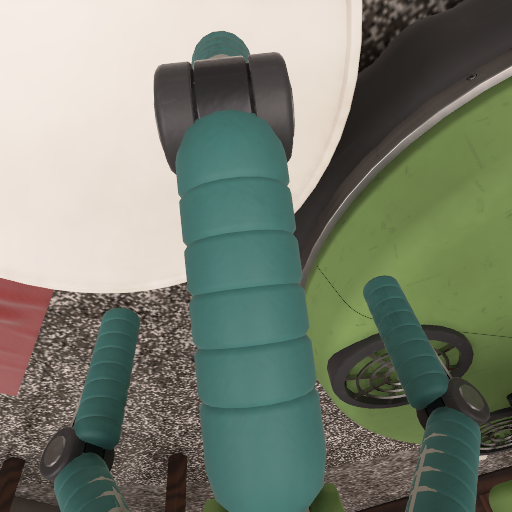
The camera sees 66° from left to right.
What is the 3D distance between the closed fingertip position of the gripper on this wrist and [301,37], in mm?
110

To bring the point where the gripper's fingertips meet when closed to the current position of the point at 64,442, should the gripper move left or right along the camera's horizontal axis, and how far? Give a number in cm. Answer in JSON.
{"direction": "left", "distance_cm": 5.0}

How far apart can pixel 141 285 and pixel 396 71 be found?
0.894 feet

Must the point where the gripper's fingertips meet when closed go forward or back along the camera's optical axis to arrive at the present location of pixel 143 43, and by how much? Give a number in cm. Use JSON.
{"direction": "forward", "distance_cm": 4.3}

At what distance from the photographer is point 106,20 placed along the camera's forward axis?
0.168 metres

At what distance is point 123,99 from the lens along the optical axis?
190 millimetres

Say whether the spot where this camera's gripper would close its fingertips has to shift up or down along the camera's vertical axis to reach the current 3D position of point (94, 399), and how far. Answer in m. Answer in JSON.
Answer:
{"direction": "down", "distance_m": 0.048}

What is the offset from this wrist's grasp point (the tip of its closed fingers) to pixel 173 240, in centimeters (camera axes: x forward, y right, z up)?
(11.9, -4.9, 0.6)

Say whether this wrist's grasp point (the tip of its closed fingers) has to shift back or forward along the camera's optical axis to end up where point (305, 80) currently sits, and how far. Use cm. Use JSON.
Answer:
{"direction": "forward", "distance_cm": 6.0}

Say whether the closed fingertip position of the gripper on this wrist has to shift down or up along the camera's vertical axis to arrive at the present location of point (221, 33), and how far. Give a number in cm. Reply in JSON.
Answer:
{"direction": "up", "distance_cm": 4.4}

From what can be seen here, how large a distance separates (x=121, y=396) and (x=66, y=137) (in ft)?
0.462

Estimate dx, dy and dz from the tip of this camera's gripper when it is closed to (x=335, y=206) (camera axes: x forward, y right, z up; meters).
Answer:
(0.216, 0.075, 0.040)

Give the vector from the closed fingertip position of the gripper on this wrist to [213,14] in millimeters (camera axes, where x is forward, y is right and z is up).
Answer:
(38, -15, 101)

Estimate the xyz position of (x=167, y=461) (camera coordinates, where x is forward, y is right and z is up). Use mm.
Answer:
(1058, -239, -555)

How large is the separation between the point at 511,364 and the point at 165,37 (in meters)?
0.426

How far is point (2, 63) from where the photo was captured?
0.175 metres

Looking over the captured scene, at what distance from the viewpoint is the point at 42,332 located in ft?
2.164

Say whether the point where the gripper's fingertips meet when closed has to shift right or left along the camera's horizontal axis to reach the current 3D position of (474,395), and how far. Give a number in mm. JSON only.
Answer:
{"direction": "right", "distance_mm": 68}

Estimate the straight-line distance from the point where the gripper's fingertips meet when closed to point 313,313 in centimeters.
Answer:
26.5

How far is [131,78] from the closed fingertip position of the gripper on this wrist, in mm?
109
